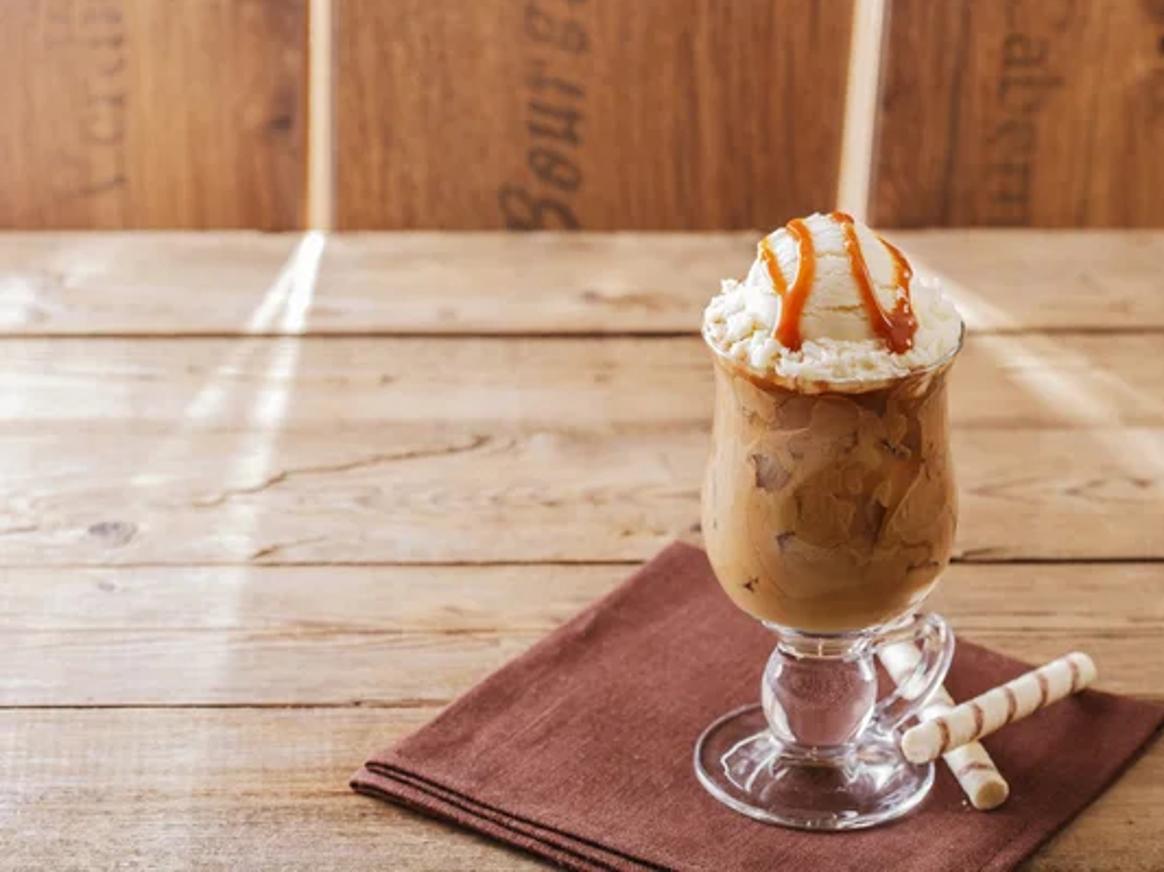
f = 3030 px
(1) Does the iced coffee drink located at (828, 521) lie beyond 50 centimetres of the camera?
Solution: yep
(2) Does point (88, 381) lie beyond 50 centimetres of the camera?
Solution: yep
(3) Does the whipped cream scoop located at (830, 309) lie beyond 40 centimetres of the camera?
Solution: yep
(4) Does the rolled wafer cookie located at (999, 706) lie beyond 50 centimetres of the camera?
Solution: yep
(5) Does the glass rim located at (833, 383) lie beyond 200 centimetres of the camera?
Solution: nope
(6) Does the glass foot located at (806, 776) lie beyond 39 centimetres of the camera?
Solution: yep
